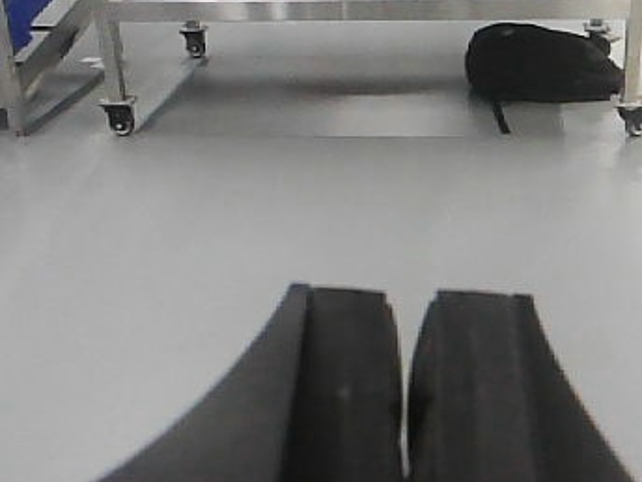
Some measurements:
The nearer to the camera, of pixel (609, 365) and pixel (586, 113), is pixel (609, 365).
Weighing pixel (38, 189) against pixel (30, 404) for camera distance, the nearer is pixel (30, 404).
Comparing pixel (413, 464) with pixel (109, 269), the nearer to the camera is pixel (413, 464).
Measured in 3D, the distance from pixel (413, 464) to pixel (609, 365) is 5.5 ft.
The z-distance from the camera to pixel (53, 296) is 6.1 ft.
